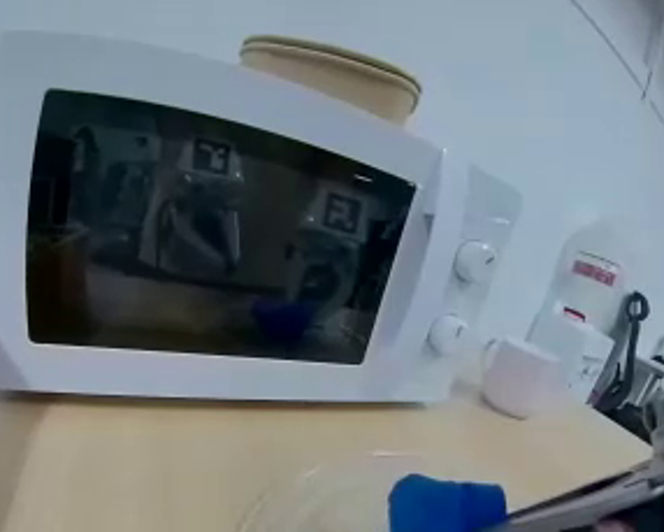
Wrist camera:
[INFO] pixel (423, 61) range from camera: 105 centimeters.
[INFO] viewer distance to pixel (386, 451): 27 centimeters.
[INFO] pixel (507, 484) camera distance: 25 centimeters.
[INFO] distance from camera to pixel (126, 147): 22 centimeters.
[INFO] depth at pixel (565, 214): 139 centimeters.
